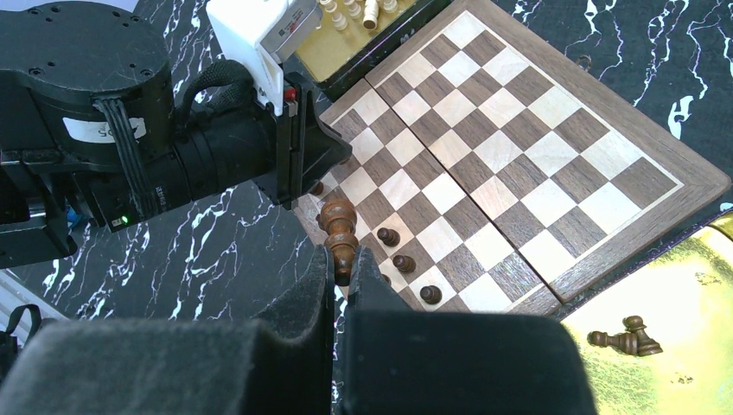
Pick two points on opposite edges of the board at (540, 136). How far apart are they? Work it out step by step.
Physical size: about 14.4 cm
Opposite edges: (470, 199), (601, 84)
Apparent size = sqrt((601 - 470)^2 + (199 - 84)^2) = 174 px
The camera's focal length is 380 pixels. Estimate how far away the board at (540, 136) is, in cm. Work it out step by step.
Depth = focal length * physical size / apparent size = 380 * 14.4 / 174 = 31.4 cm
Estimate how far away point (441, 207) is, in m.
0.332
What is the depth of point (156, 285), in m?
0.468
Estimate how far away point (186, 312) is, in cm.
44.0
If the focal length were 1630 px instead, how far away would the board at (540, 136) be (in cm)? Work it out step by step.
Depth = focal length * physical size / apparent size = 1630 * 14.4 / 174 = 134.9 cm
